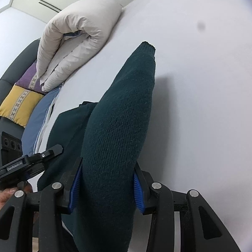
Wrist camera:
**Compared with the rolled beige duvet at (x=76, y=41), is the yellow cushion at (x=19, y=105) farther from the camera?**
Yes

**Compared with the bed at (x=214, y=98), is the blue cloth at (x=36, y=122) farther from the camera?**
Yes

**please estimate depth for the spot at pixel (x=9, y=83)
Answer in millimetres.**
I'd estimate 1095 millimetres.

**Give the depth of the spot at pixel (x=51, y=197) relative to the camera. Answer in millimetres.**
I'd estimate 60 millimetres.

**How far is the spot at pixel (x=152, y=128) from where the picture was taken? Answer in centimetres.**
Approximately 23.1 centimetres.

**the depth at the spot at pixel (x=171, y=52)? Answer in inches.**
It's 10.8 inches away.

